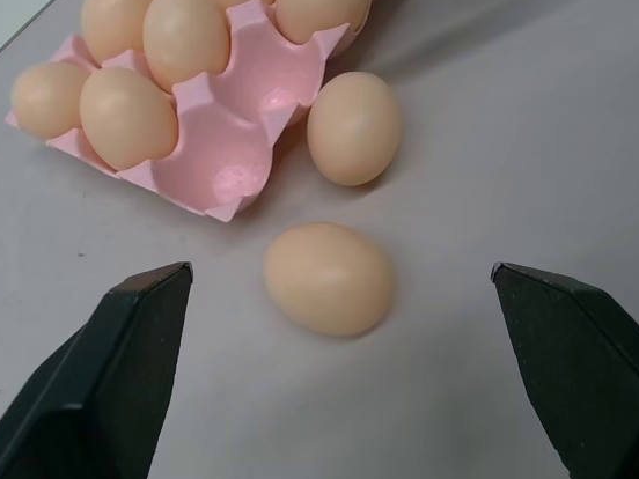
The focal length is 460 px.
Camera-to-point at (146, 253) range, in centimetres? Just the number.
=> 19
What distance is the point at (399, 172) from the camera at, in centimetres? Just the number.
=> 19
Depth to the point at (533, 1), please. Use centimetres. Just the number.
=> 23
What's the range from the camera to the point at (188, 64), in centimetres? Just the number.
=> 19
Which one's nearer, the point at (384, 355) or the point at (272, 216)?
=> point at (384, 355)
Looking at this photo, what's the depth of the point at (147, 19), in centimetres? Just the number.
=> 19
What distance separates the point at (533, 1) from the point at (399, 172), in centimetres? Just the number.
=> 12
